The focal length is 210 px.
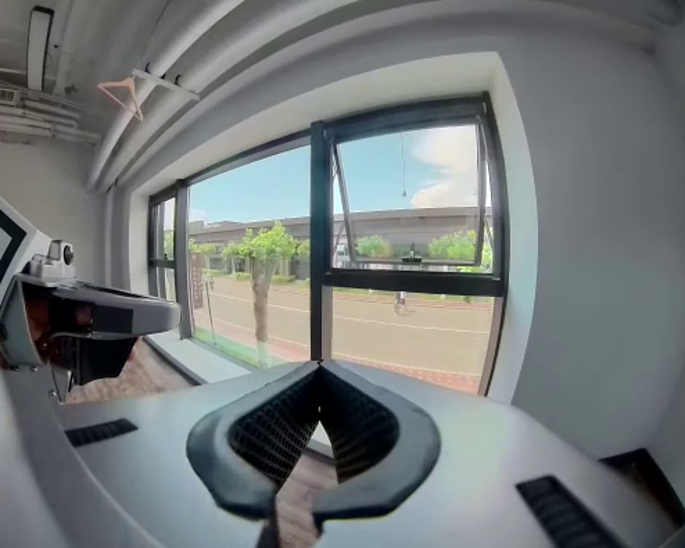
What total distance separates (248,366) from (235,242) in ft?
3.385

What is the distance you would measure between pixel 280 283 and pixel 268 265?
0.165m

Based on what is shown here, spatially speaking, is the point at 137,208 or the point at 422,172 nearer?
the point at 422,172

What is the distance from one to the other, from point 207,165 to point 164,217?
1.089 m

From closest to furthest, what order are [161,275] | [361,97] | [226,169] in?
[361,97] < [226,169] < [161,275]

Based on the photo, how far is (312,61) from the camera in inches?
28.36

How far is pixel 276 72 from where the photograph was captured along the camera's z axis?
797mm

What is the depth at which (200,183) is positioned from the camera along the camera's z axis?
167.1 centimetres

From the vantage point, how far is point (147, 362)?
1442 mm

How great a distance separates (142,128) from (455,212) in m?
2.239

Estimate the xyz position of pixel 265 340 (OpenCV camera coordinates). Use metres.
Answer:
(-0.592, 0.528, 1.547)

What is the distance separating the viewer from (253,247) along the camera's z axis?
147.8 centimetres

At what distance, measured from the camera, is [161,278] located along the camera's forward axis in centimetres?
211.3

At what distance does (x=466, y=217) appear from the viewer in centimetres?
105.3

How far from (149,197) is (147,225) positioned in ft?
1.250

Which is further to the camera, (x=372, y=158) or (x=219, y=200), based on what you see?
(x=219, y=200)

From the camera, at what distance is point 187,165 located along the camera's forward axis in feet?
4.597

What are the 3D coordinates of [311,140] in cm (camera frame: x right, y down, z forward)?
(-16.8, -76.1, 105.8)

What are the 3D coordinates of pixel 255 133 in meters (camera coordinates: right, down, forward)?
(-0.541, -0.891, 1.103)

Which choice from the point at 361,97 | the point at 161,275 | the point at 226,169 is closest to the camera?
the point at 361,97

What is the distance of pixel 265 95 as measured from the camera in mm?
846

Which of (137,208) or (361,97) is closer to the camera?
(361,97)

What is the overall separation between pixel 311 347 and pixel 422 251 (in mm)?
856
